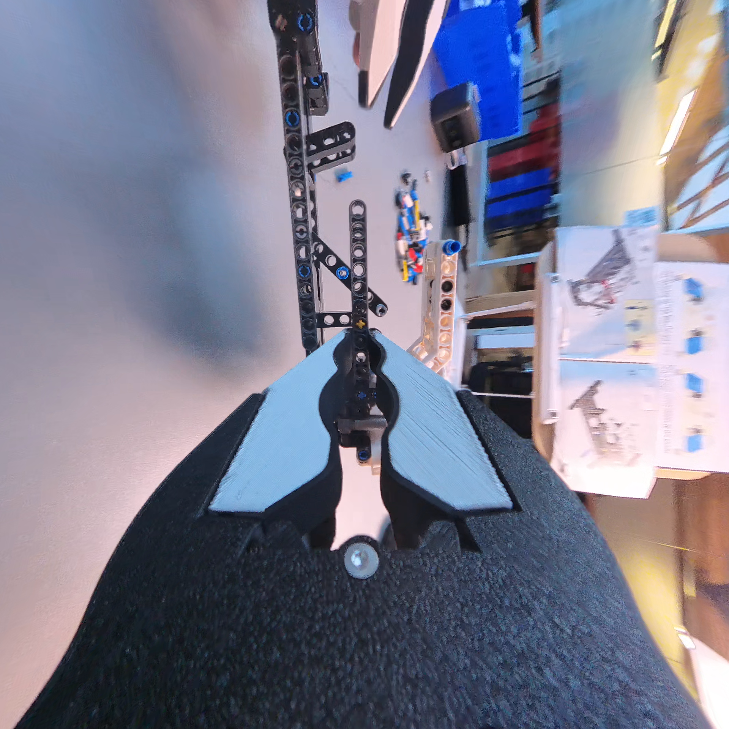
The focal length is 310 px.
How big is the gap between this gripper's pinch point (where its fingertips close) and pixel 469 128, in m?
0.50

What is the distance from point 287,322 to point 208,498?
164mm

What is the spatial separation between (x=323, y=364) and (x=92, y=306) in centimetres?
10.0

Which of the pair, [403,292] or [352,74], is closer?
[352,74]

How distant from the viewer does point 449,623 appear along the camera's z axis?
0.04 m

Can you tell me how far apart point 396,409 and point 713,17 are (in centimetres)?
632.6

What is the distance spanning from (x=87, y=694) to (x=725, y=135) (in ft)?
18.22

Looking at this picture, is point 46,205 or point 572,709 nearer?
point 572,709

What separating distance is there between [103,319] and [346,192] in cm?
22.3

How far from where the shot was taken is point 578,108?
3.81 meters

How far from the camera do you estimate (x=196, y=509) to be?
0.06m

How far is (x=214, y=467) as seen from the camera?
7.2cm

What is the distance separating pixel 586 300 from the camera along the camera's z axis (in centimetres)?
43.0

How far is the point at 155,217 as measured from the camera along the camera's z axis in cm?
14.4

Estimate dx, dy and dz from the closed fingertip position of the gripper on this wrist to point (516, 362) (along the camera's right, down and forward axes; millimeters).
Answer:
(1990, -8, 3850)

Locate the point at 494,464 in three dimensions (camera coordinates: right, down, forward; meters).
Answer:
(0.031, 0.024, 0.073)

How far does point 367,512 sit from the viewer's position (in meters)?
0.31

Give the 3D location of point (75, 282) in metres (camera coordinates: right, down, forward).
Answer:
(-0.113, -0.032, 0.119)

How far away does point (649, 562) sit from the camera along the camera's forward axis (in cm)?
335.3

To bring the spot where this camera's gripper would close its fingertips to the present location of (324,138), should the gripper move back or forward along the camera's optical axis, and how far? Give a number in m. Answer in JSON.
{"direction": "back", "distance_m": 0.025}

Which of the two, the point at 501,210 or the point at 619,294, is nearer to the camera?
the point at 619,294

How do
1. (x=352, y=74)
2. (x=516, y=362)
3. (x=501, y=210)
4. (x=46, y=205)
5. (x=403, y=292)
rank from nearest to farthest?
(x=46, y=205), (x=352, y=74), (x=403, y=292), (x=516, y=362), (x=501, y=210)

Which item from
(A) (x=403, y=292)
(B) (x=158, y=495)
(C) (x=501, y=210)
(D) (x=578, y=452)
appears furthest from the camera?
(C) (x=501, y=210)

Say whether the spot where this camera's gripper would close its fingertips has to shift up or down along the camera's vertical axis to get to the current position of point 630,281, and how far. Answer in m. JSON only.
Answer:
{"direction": "up", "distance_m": 0.101}

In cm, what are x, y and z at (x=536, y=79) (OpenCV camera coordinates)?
(232.4, -384.2, 412.9)

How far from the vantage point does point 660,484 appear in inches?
132.63

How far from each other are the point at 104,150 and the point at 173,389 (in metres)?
0.10
